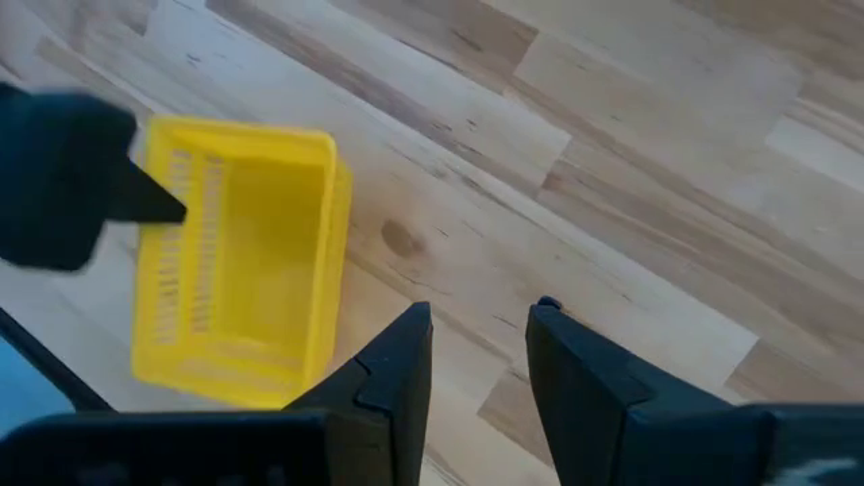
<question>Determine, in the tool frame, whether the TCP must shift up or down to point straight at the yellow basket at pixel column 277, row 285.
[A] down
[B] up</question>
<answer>[A]</answer>
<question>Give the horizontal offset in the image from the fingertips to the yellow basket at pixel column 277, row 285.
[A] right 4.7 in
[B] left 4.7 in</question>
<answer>[B]</answer>
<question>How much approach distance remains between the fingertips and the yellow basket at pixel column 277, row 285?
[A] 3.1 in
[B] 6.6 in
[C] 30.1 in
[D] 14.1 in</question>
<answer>[B]</answer>
